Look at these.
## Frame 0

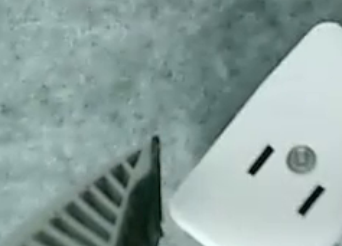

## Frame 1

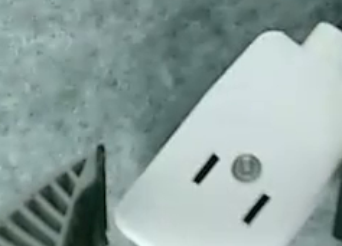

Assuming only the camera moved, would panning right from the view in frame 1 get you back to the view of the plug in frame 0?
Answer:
No.
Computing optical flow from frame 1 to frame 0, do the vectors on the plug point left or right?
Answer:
Right.
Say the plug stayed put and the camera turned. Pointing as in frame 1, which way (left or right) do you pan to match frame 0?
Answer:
Left.
